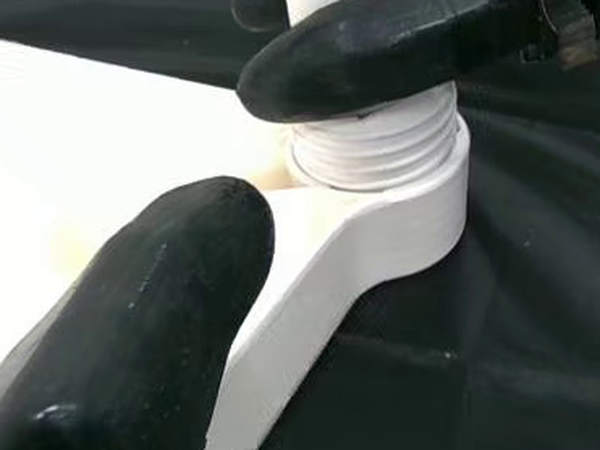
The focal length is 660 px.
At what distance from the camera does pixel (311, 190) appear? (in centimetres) Roughly 19.1 cm.
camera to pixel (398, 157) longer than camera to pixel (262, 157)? No.
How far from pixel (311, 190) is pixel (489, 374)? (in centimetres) Roughly 7.2 cm.
